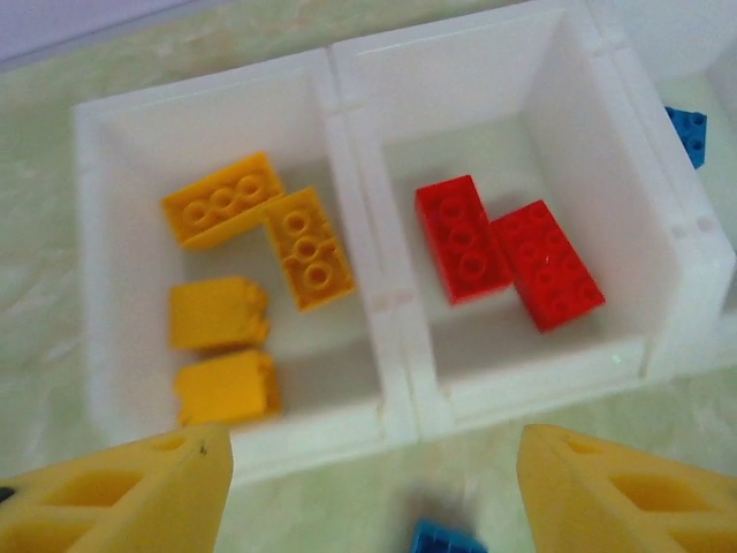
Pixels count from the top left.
The camera is separated from the spot at pixel x=583, y=39 by twenty centimetres.
Out of the white tray at x=371, y=302 and the spot at pixel x=213, y=98, closest to the camera is the white tray at x=371, y=302.
Of the spot at pixel x=650, y=288 and the spot at pixel x=161, y=69, the more remote from the camera is the spot at pixel x=161, y=69.
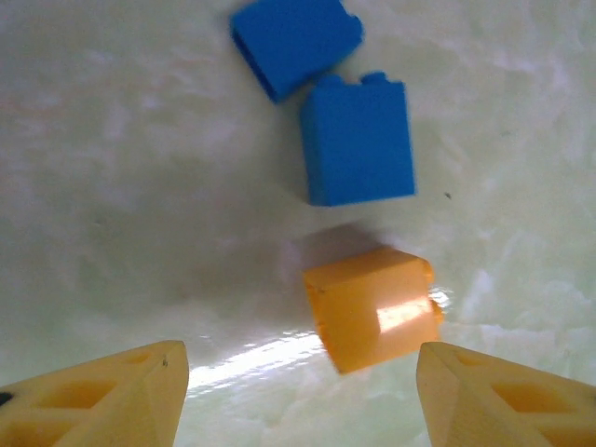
The camera is separated from the orange lego at x=372, y=307 by twelve centimetres.
Out of the spot at pixel x=54, y=133 and the spot at pixel x=555, y=57, closest to the camera is the spot at pixel x=54, y=133.
Of the spot at pixel x=523, y=259 and the spot at pixel x=497, y=420, the more remote from the camera is the spot at pixel x=523, y=259.
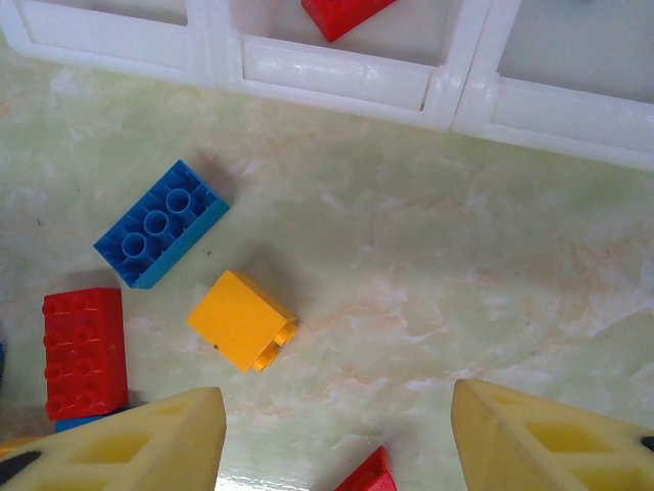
The camera is separated from the tray at x=337, y=77 by nineteen centimetres.
Of the spot at pixel x=317, y=170 and the spot at pixel x=222, y=49, the more remote from the camera is the spot at pixel x=317, y=170.
